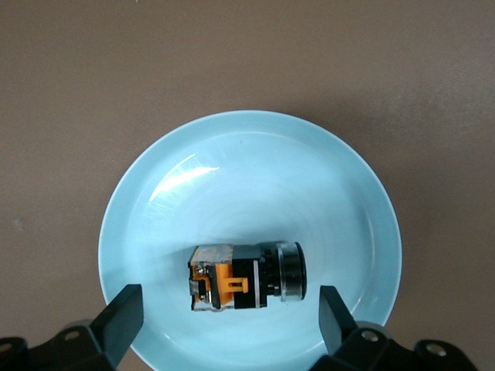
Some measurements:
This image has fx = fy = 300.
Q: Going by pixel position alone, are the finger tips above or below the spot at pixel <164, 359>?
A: Above
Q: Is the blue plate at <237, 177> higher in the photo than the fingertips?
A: Yes
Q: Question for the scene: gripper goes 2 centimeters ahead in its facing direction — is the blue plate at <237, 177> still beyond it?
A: Yes
